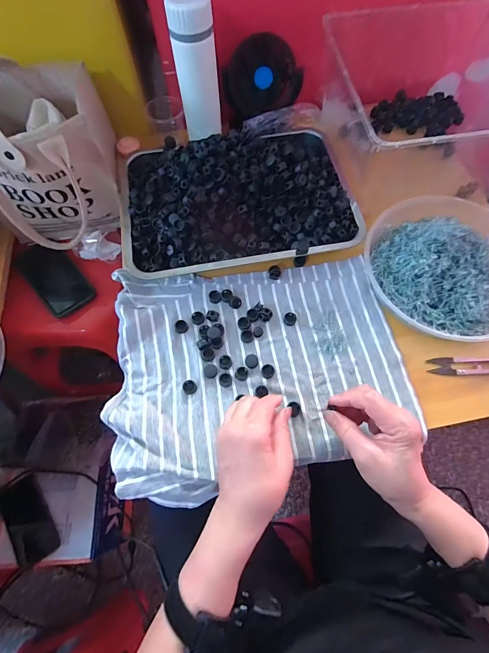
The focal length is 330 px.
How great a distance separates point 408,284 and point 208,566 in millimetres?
394

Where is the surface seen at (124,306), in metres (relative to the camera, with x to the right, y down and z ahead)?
(-0.168, -0.028, 0.455)

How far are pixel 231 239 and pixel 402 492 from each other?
0.377 metres

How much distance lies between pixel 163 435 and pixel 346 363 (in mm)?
247

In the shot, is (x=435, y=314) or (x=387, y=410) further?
(x=435, y=314)

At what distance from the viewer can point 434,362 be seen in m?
0.427

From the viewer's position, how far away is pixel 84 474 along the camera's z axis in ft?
2.274

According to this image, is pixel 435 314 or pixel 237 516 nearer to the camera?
pixel 237 516

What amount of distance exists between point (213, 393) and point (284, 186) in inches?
12.08

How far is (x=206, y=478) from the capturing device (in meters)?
0.376

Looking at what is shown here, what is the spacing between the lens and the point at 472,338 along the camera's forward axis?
0.405 m

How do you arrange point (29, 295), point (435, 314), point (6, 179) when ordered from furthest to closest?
point (29, 295) → point (6, 179) → point (435, 314)

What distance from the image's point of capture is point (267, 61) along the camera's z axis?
1.639 feet

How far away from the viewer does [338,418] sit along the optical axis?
0.345m

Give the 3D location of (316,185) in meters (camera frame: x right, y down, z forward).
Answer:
(0.103, -0.203, 0.470)

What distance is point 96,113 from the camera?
479 mm

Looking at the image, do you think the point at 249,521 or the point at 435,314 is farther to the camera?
the point at 435,314

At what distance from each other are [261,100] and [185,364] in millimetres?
452

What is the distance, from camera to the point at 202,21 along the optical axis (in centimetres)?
41.7

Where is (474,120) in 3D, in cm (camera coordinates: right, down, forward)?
(48.6, -43.5, 68.7)

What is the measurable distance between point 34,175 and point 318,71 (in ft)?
1.888

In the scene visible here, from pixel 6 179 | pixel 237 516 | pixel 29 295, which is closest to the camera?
pixel 237 516

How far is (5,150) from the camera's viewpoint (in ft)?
1.363
